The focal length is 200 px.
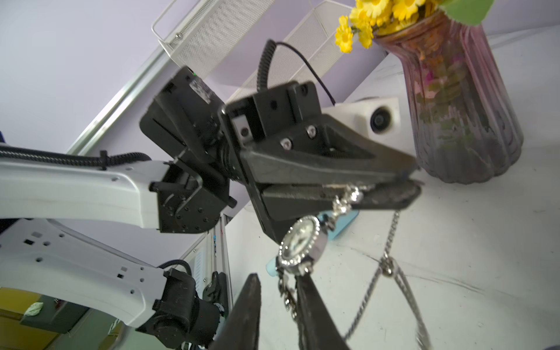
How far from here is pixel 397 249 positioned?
0.27 metres

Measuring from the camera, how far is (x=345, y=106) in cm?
17.3

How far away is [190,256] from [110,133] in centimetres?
40.0

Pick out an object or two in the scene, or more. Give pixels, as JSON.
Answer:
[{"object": "watch", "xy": [299, 242]}]

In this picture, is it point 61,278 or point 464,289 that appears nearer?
point 464,289

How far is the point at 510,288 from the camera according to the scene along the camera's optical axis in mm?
186

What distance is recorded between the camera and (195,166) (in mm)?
204

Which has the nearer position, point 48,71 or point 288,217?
point 288,217

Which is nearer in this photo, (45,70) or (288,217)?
(288,217)

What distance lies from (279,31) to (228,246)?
0.54 meters

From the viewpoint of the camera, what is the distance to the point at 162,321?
30.3 cm

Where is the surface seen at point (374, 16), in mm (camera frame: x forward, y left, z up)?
(165, -83, 121)

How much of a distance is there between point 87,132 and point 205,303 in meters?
0.45

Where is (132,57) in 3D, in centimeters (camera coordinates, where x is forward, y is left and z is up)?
(43.7, 32.1, 23.5)

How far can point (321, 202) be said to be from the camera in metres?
0.10

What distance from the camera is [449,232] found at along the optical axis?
0.792 feet

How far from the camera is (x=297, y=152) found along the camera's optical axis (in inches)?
4.19

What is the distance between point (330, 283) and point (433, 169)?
0.21 m
